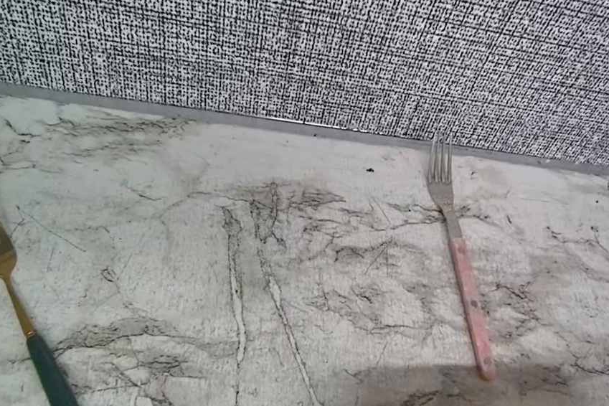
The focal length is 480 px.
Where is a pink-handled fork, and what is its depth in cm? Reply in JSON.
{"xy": [440, 158], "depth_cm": 45.9}
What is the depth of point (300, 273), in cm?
38.2
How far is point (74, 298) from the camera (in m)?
0.34
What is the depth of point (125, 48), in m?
0.41
